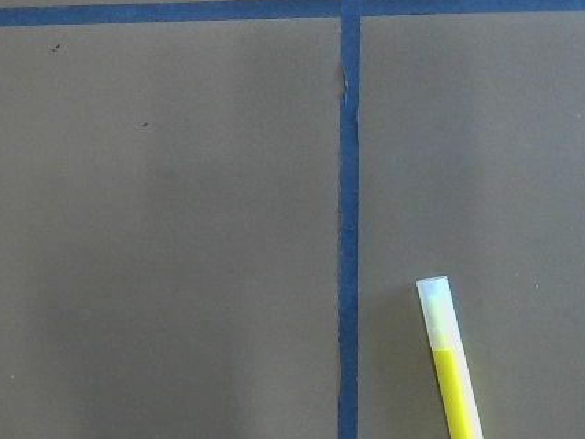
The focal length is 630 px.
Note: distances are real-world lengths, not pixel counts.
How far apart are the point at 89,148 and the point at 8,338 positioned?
0.376 ft

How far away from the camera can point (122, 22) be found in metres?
0.342

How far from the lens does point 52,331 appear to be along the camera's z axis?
0.340m

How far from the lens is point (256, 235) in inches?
13.38

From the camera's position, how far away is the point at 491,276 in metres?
0.338

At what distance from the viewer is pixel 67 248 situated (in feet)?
1.118

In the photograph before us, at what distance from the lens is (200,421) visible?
0.338m

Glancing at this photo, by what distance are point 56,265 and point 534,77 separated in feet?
0.895

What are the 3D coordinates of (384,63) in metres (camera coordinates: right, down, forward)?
(0.048, -0.082, 0.341)

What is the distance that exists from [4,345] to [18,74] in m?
0.150

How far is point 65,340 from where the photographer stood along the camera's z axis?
0.340 m

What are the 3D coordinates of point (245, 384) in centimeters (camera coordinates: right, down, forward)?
(-2.5, 8.9, 33.8)

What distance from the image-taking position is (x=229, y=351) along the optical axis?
0.339m

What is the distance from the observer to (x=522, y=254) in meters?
0.338

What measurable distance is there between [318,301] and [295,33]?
14.3 centimetres

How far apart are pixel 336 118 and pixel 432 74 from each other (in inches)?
2.14

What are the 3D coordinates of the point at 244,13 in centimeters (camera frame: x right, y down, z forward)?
(-2.6, -11.0, 34.2)

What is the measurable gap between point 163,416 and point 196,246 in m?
0.095
